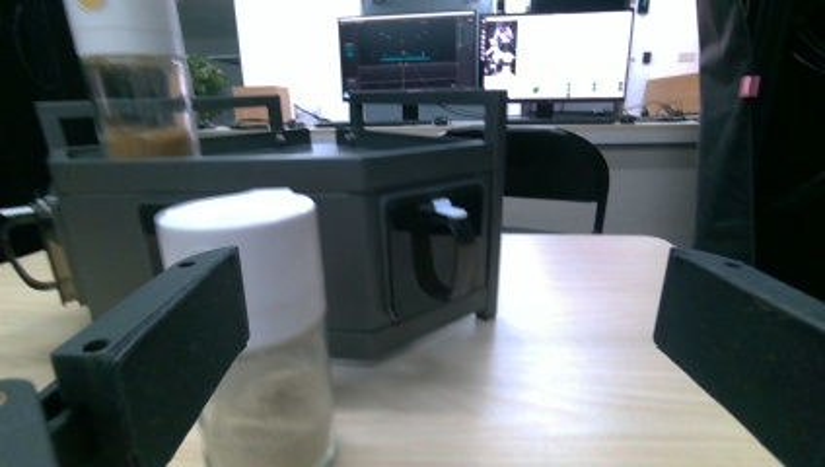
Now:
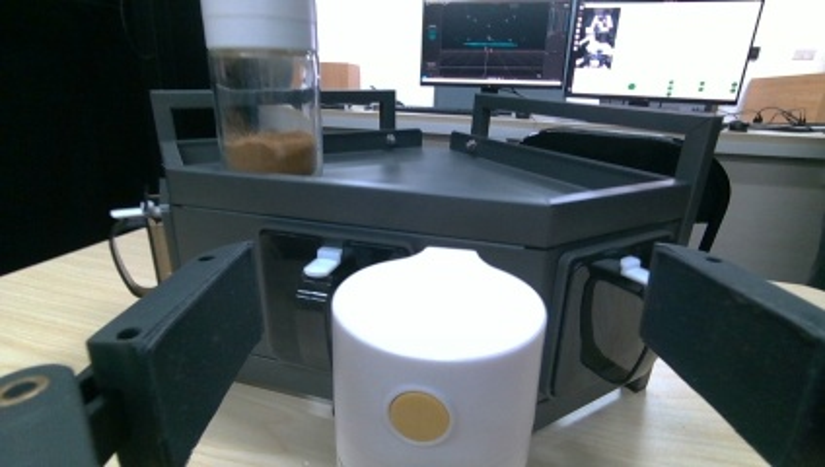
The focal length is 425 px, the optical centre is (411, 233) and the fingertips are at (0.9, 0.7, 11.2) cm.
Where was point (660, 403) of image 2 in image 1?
[504, 325]
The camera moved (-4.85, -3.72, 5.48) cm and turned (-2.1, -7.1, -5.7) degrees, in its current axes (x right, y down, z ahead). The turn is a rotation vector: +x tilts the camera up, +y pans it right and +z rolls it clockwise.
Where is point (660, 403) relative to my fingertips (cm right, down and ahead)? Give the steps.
Match in image 1: (504, 325)
Lens distortion: small
With the camera's turn undone = (504, 325) rotated by (2.1, 7.1, 5.7) degrees = (551, 323)
Shift in x = 551 − 660 = -109 px
Pixels from centre = 551 − 411 = 140 px
Depth = (focal length × move right − pixels from centre × move ahead) / shift = (425 × (-4.85) − 140 × 5.48) / (-109) = (-2061.25 − 767.2) / (-109) = -2828.45 / (-109) = 25.9 cm
Right of the camera ≈ 15.3 cm
Down from the camera ≈ 10.5 cm
Offset = (right, down, depth) − fingertips = (15.3, 10.5, 25.9) − (0.9, 0.7, 11.2) = (14.4, 9.8, 14.7) cm
Between the fingers? no
